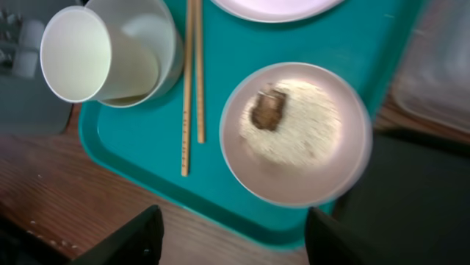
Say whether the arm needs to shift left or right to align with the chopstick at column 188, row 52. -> Confirmed: left.
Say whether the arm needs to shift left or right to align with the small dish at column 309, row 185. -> Confirmed: right.
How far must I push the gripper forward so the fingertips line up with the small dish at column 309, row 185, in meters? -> Approx. 0.109 m.
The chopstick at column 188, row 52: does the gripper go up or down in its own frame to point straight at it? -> Go up.
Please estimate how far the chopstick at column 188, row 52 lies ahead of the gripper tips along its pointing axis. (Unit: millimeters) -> 199 mm in the pointing direction.
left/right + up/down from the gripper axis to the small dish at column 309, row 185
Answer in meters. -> It's 0.071 m right and 0.066 m down.
